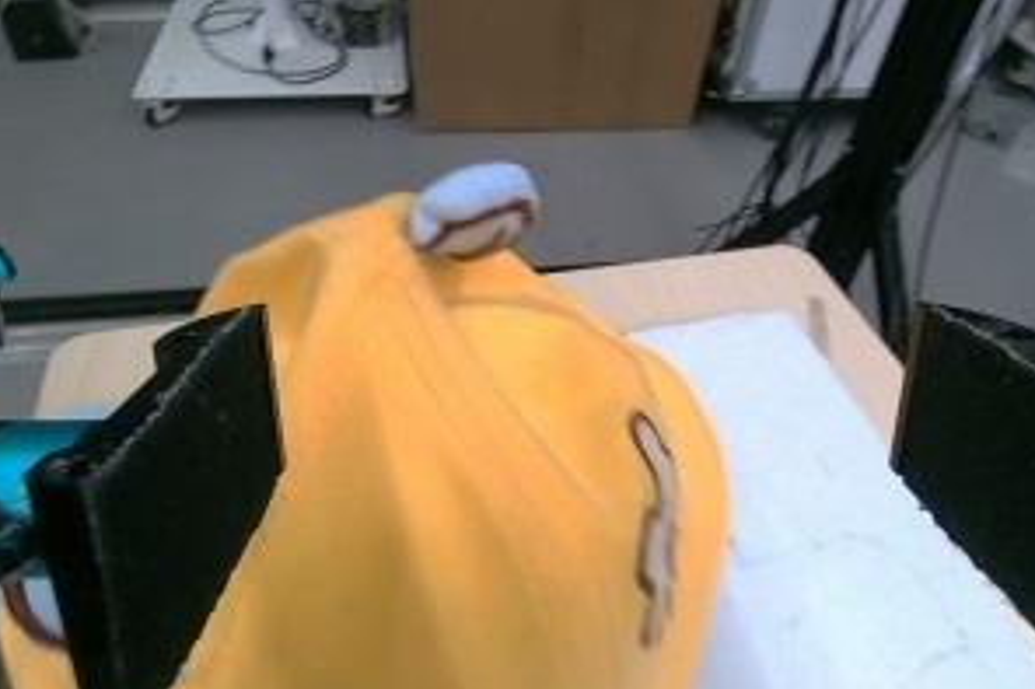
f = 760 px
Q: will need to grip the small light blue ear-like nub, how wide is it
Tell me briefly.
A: Approximately 31 millimetres.
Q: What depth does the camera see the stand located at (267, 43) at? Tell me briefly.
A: Roughly 2043 millimetres.
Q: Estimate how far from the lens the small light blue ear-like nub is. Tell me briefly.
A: 183 millimetres or so.
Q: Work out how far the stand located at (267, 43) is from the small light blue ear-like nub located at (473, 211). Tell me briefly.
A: Straight line: 2079 millimetres.
